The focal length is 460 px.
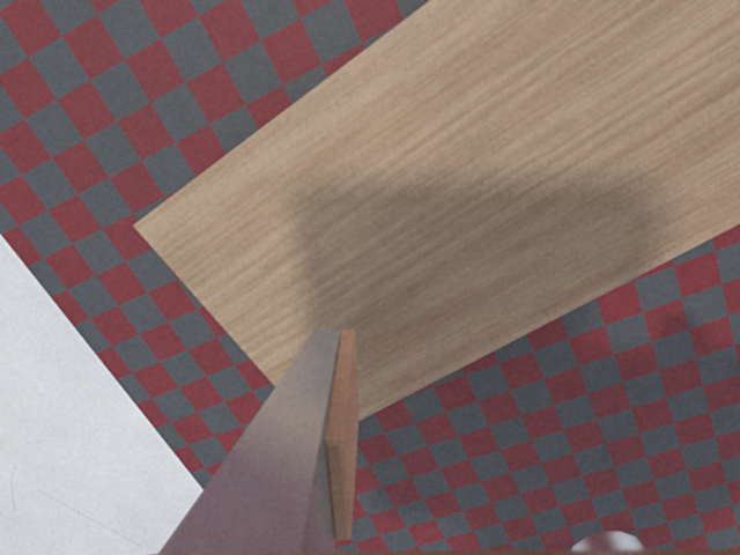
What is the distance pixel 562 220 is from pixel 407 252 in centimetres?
2.7

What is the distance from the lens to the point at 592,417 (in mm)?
145

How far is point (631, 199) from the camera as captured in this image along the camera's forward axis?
0.257ft

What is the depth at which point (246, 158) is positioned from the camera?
0.08 meters

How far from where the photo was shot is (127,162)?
12.0 cm

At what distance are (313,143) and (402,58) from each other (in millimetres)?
19

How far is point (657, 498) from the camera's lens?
0.16 m

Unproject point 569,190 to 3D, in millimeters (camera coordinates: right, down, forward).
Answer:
(34, -15, 78)

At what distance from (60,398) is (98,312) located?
3.8 cm

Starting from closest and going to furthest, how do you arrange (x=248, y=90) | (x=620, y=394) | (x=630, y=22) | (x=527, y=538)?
1. (x=630, y=22)
2. (x=248, y=90)
3. (x=620, y=394)
4. (x=527, y=538)

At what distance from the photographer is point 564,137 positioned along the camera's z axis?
0.246ft

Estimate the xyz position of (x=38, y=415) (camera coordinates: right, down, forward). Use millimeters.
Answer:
(-110, 46, 154)

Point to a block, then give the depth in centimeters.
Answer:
(467,183), 7.8 centimeters

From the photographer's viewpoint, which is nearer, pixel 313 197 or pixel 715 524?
pixel 313 197

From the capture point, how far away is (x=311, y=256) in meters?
0.09

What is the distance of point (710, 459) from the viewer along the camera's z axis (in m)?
0.15

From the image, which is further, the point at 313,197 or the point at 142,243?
the point at 142,243

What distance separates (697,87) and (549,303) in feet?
0.13
